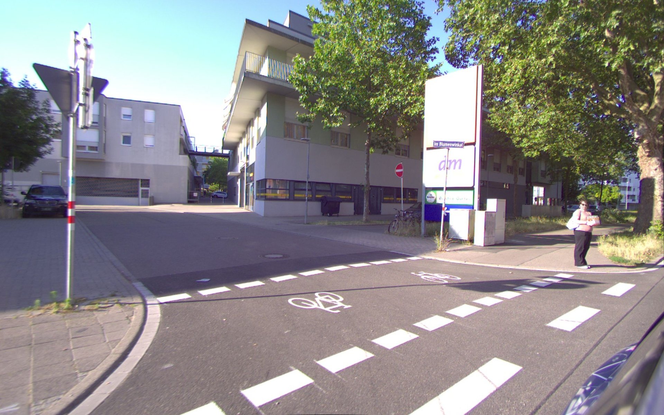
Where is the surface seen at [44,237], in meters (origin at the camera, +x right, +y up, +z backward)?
(-8.72, -1.02, -10.58)

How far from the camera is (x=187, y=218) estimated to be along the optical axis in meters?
19.8

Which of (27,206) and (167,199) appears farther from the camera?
(167,199)

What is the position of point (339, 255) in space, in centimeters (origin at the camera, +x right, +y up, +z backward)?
(29, -128, -883)

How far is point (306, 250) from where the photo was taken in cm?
931

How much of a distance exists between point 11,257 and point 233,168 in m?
43.0

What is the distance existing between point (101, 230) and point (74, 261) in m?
6.38

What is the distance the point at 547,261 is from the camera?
352 inches

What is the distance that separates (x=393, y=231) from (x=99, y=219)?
1477cm

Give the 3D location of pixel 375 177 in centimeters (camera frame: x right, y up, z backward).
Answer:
(408, 210, -2910)

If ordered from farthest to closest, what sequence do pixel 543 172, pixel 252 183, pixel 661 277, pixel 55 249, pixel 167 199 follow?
1. pixel 543 172
2. pixel 167 199
3. pixel 252 183
4. pixel 55 249
5. pixel 661 277

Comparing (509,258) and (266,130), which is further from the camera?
(266,130)

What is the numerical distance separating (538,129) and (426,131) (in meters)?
22.6

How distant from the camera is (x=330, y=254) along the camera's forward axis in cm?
896

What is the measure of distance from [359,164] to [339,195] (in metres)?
3.23

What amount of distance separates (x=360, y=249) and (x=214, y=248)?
4.09 m

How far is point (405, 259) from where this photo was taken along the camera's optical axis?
339 inches

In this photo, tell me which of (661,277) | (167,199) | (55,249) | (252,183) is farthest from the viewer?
(167,199)

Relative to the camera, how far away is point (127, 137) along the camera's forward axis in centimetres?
4062

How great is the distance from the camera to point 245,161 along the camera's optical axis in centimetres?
3400

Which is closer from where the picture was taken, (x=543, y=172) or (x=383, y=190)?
(x=383, y=190)

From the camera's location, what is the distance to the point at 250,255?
27.5 ft

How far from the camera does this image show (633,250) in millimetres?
10706
